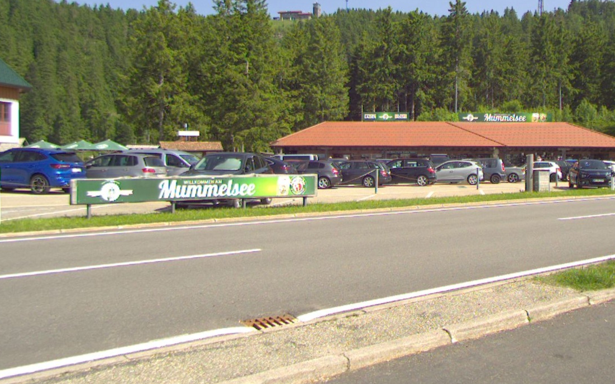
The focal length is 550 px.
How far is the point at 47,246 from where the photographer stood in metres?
8.79

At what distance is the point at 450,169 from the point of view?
3230cm

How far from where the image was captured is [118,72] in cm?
6237

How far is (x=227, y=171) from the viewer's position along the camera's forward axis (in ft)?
44.7

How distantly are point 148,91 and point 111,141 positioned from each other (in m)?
18.4

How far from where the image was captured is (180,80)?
66758 millimetres

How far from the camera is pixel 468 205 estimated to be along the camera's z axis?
15.0 metres

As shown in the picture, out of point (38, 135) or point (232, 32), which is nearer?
point (38, 135)

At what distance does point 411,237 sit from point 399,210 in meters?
4.72

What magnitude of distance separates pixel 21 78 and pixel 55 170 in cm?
2162

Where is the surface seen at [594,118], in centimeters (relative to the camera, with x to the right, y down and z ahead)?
(3844, -943, 6988)

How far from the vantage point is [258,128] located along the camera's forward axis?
60079mm

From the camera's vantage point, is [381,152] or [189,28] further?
[189,28]

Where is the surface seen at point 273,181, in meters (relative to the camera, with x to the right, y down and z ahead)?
(-0.85, -0.27, 14.33)

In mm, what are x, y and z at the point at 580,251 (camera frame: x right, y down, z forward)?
(4024, 853, 7823)

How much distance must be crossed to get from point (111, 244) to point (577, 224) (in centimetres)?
878

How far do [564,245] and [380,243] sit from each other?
2945mm

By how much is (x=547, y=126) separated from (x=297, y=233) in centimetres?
5840

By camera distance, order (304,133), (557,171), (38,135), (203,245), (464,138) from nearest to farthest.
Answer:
1. (203,245)
2. (557,171)
3. (38,135)
4. (464,138)
5. (304,133)

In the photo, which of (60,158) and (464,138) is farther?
(464,138)

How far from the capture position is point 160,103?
63.8 metres

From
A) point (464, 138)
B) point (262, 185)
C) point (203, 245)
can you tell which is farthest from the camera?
point (464, 138)

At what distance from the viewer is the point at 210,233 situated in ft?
32.6
